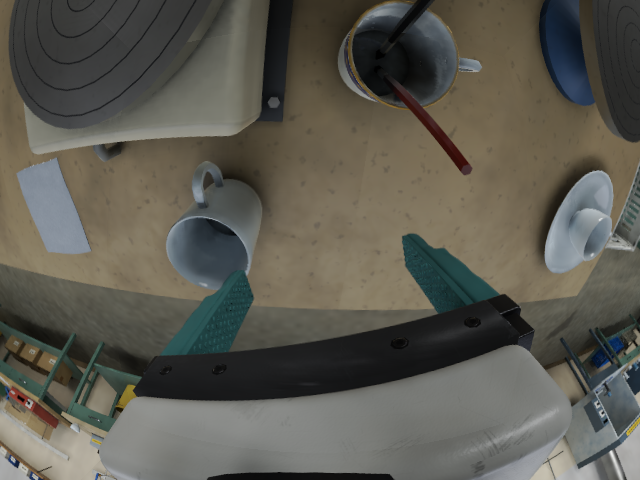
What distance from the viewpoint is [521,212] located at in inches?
12.64

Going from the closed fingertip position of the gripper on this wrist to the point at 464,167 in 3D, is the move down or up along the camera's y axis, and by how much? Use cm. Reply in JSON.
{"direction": "up", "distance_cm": 4.8}

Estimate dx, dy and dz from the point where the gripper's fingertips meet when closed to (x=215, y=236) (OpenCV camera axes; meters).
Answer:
(-0.126, -0.024, 0.118)

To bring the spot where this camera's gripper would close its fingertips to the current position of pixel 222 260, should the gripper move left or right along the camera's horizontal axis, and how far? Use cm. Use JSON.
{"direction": "left", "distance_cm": 10.7}

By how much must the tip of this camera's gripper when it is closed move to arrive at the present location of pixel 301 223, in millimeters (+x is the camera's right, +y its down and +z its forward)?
(-25, -39, 133)

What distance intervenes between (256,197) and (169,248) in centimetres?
10.8

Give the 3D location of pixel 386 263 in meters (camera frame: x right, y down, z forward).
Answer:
(0.089, 0.032, 0.356)

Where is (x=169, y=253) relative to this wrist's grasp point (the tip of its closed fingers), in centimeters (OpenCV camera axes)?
(-13.9, -0.8, 3.4)

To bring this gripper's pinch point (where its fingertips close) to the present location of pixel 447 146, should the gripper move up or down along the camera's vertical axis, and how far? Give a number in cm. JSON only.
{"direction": "up", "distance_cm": 6.0}

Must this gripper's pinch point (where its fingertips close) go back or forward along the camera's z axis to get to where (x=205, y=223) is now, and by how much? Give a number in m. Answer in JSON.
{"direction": "forward", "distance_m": 0.114}

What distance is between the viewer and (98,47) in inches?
4.02

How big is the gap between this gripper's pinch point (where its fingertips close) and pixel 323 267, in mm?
171

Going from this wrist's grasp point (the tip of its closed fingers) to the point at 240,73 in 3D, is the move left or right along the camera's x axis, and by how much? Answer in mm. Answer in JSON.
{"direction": "left", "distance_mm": 55}

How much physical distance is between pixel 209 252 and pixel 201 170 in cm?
10.8

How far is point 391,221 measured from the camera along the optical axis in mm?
322

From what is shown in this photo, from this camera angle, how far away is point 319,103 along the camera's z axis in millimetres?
246

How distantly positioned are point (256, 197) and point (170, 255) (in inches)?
4.35

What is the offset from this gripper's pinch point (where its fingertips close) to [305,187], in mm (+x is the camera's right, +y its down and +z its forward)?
(-19, -78, 109)

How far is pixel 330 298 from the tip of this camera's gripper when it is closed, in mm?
211

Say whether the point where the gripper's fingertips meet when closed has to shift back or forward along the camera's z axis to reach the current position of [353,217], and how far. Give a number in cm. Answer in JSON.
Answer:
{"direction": "forward", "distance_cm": 13.2}
